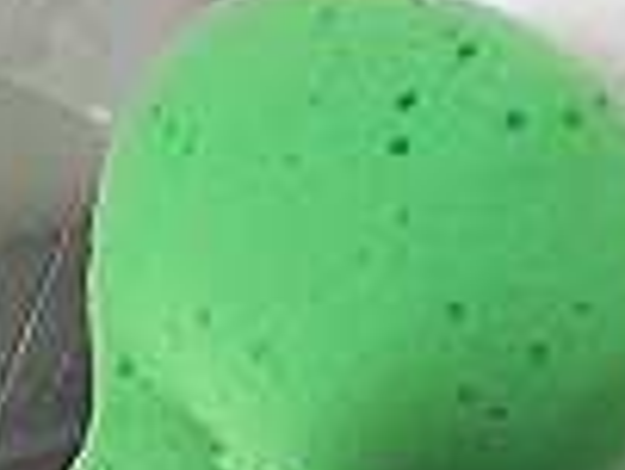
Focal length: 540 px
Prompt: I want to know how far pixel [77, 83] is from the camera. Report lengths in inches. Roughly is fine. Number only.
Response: 10

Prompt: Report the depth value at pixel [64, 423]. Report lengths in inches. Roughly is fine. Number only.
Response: 32

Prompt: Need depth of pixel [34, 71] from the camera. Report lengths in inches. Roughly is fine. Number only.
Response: 9

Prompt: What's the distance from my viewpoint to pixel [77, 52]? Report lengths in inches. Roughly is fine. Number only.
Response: 9

